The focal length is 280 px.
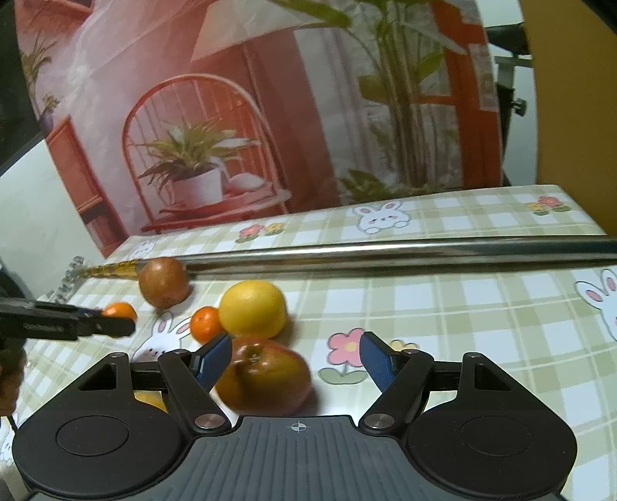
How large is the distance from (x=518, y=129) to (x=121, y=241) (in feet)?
4.325

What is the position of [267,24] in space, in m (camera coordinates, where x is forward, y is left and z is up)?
(0.411, 0.056, 0.479)

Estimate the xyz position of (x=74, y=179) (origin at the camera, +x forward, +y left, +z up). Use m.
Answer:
(0.689, 0.709, 0.287)

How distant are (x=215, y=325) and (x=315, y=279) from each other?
0.115 m

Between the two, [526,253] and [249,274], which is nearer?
[526,253]

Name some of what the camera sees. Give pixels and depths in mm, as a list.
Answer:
- backdrop [239,127]: 566 mm

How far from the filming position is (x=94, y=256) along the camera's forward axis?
3.114 feet

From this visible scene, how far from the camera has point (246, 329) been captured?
0.235 meters

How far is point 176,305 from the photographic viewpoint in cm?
34.3

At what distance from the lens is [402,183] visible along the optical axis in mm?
581

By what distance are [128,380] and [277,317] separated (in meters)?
0.176

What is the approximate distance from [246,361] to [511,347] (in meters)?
0.194

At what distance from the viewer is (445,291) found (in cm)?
23.7

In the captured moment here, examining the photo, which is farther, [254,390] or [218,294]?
[218,294]

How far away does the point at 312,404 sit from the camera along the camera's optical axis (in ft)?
0.633

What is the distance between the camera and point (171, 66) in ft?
1.574

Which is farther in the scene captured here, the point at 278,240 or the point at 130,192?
the point at 130,192

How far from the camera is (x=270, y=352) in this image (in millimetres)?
171
